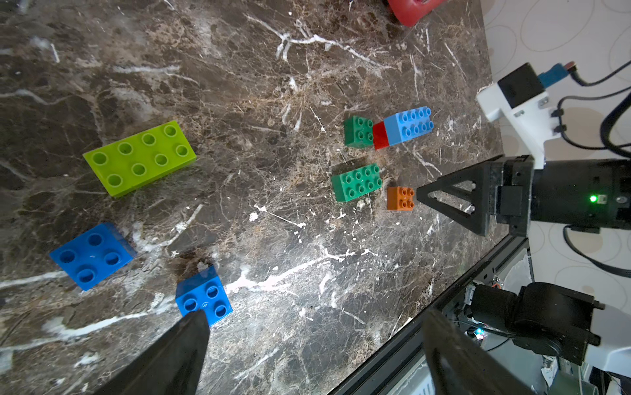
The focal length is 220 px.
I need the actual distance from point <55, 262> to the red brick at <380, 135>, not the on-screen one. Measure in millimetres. 331mm.
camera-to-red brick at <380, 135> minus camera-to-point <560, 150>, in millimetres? -201mm.
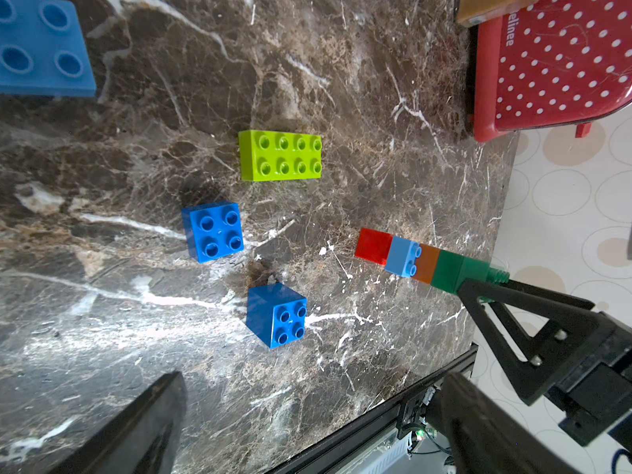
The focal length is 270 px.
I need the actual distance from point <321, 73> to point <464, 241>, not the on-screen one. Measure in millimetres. 442mm.
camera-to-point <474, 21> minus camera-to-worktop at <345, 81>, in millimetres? 110mm.
